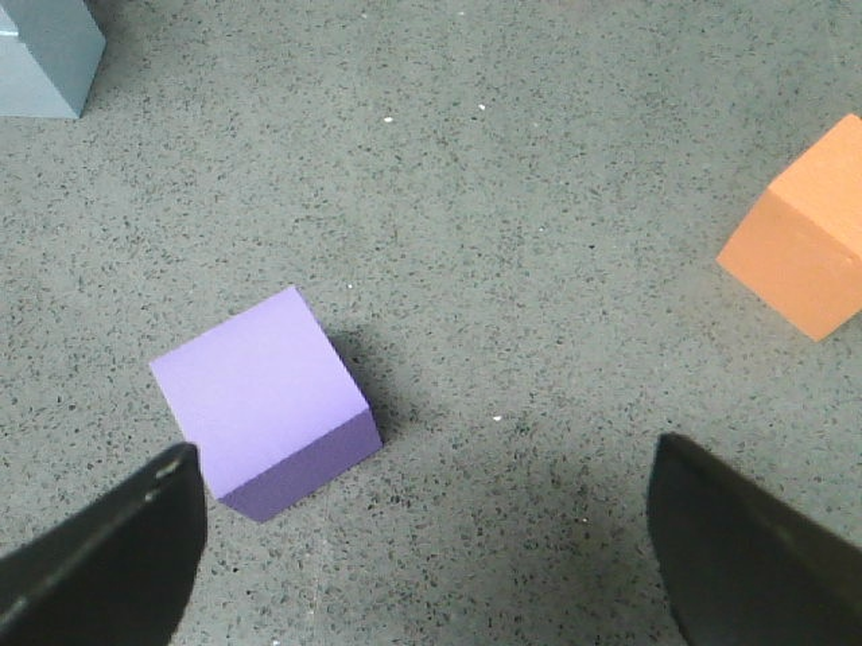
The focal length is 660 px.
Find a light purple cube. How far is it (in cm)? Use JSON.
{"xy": [261, 393], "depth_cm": 24.3}
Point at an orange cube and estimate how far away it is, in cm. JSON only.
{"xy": [795, 249], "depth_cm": 28.4}
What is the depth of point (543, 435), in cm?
29.4
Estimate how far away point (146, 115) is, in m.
0.376
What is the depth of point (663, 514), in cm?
11.1
